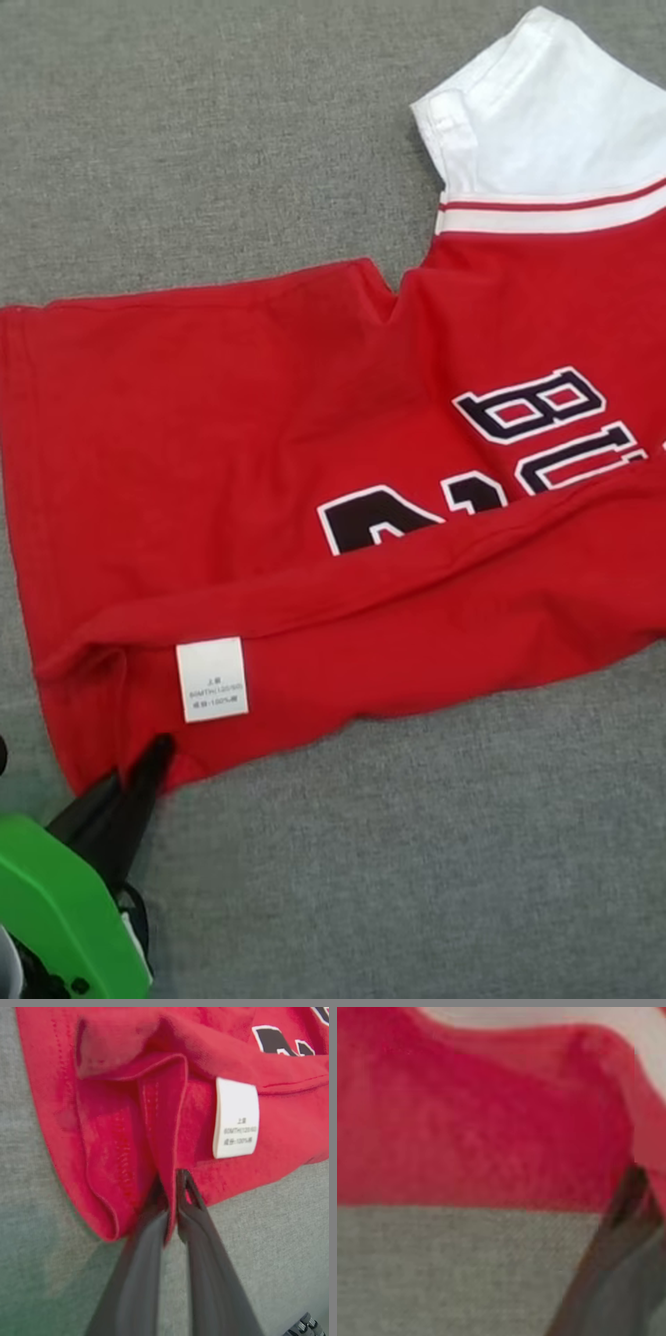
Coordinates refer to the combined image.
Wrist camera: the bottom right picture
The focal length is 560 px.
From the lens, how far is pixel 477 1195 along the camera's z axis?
0.108 metres

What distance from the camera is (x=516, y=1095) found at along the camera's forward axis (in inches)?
3.95

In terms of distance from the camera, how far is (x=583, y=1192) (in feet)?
0.329

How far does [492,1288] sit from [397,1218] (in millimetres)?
22

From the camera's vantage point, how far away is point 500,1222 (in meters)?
0.108

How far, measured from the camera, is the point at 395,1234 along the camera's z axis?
4.59 inches

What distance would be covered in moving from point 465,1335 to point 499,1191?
29mm

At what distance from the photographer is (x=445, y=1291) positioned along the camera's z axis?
0.115 meters

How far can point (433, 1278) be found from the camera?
115 mm

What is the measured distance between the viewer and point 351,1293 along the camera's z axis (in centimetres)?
12.2

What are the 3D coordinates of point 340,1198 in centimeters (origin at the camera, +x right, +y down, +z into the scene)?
(-2.9, 0.5, 11.9)

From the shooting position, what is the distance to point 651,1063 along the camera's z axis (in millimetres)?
70

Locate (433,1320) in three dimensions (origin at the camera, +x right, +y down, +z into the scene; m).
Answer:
(-0.012, 0.028, 0.117)

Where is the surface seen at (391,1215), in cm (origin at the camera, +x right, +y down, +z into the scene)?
(-2.0, 0.8, 11.6)
